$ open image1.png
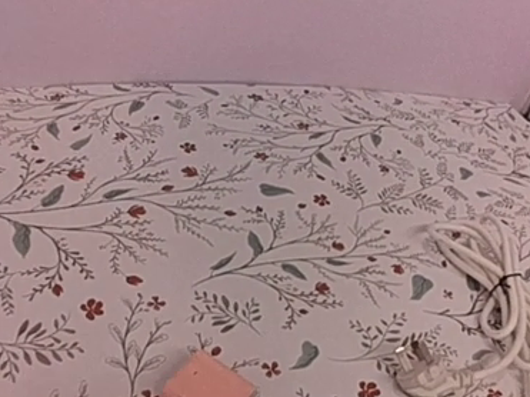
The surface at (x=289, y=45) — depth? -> The photo places the surface at (x=289, y=45) at a depth of 601 millimetres.
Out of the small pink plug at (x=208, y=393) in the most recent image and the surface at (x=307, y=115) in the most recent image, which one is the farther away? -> Checking the small pink plug at (x=208, y=393) in the most recent image against the surface at (x=307, y=115) in the most recent image, the farther from the camera turns out to be the surface at (x=307, y=115) in the most recent image.
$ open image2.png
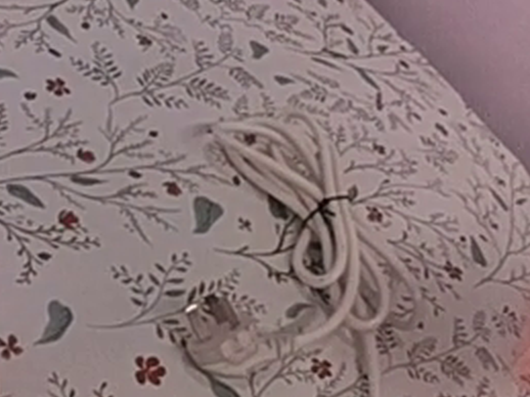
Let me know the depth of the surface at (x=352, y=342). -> Measured from the camera, the surface at (x=352, y=342) is 406 millimetres away.
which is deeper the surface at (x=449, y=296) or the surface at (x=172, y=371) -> Of the surface at (x=449, y=296) and the surface at (x=172, y=371), the more distant from the viewpoint is the surface at (x=449, y=296).
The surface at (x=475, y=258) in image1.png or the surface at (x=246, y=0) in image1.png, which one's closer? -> Looking at the surface at (x=246, y=0) in image1.png and the surface at (x=475, y=258) in image1.png, the camera sits closer to the surface at (x=475, y=258) in image1.png.
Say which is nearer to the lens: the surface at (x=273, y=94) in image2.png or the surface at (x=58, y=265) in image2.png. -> Between the surface at (x=273, y=94) in image2.png and the surface at (x=58, y=265) in image2.png, the one more in the foreground is the surface at (x=58, y=265) in image2.png.
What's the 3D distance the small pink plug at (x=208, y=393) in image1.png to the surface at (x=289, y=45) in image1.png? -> A string stretched from the small pink plug at (x=208, y=393) in image1.png to the surface at (x=289, y=45) in image1.png would measure 463 millimetres.
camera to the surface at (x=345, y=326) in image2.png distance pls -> The distance between the lens and the surface at (x=345, y=326) in image2.png is 413 millimetres.
